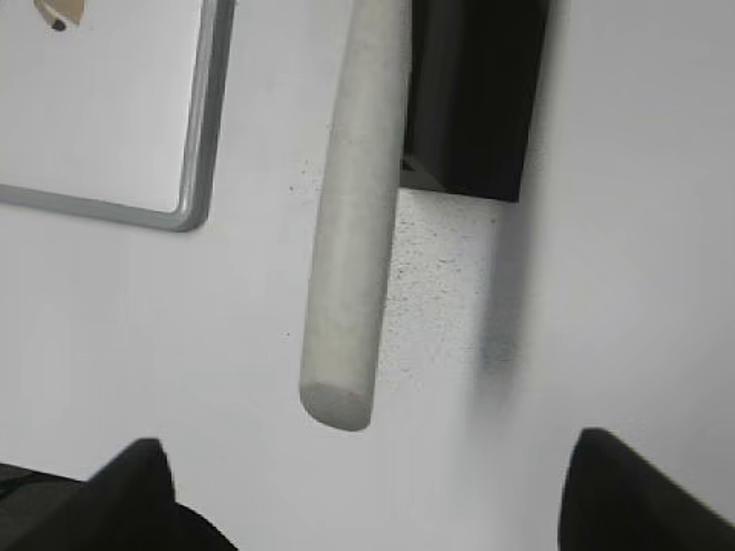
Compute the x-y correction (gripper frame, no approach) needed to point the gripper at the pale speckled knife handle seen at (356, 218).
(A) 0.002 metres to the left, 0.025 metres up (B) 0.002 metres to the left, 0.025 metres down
(A) 0.002 metres to the left, 0.025 metres up

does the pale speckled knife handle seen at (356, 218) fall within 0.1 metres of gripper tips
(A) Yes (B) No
(A) Yes

